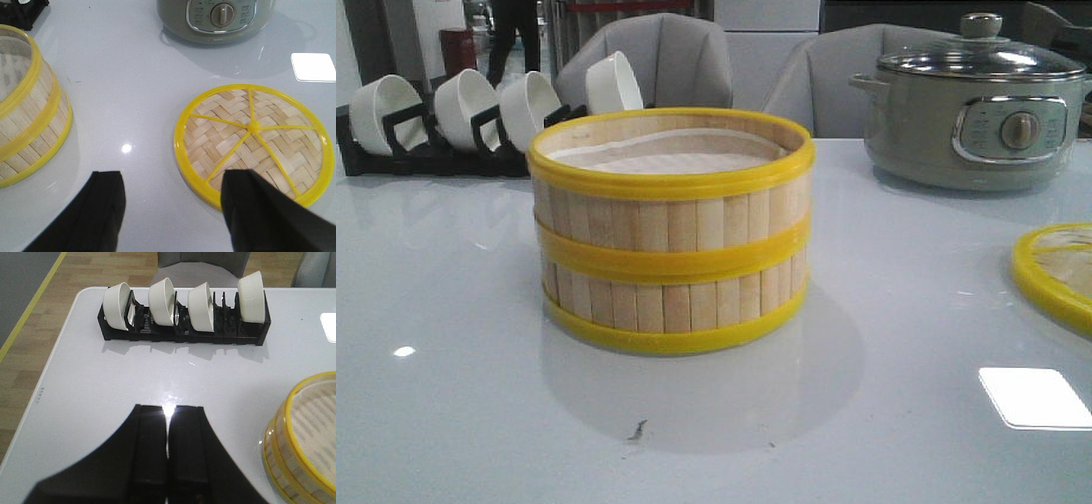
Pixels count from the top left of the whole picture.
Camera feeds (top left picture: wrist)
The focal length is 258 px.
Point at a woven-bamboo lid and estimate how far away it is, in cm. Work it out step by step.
Location: (252, 141)
Endpoints: (174, 148), (331, 143)
Size in the image = sqrt((331 - 174)**2 + (148 - 143)**2) = 157 px
Real size ~ 21.8 cm
Depth = focal length * real size / size in the image = 258 * 21.8 / 157 = 35.8 cm
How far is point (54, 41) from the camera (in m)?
0.575
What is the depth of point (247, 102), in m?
0.400
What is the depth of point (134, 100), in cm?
45.6
